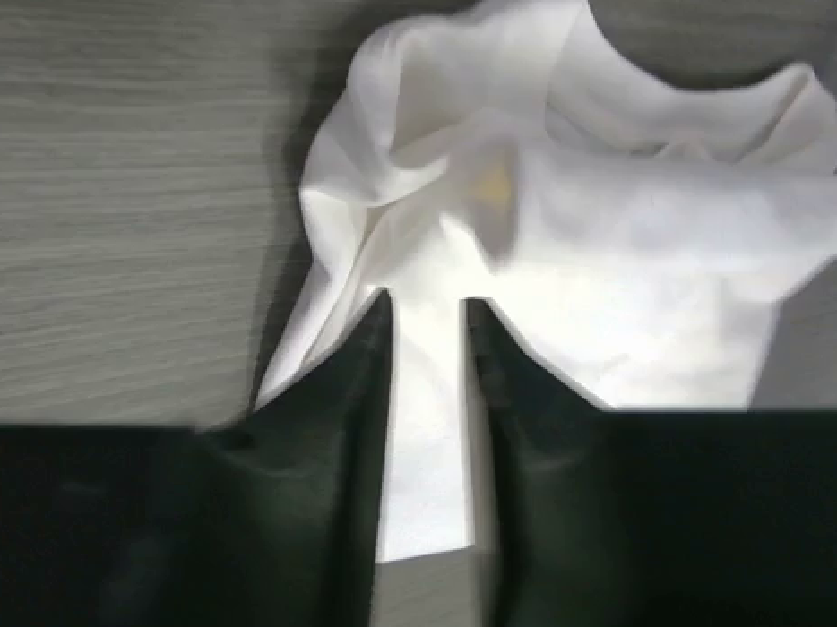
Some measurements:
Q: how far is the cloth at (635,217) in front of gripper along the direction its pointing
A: 6.3 centimeters.
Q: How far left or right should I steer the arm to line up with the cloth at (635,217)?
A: It comes to 6.5 centimeters right.
